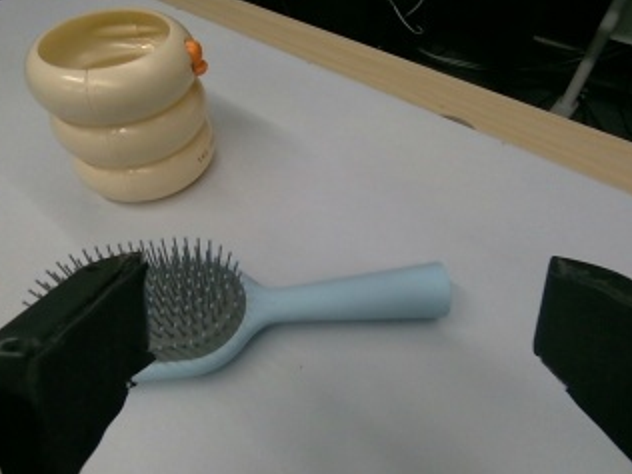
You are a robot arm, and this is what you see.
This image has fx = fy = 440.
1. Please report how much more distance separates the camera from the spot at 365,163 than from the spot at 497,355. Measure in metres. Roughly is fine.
0.10
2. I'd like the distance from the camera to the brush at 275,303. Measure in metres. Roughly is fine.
0.24
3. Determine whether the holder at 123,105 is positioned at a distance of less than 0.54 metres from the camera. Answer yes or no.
yes
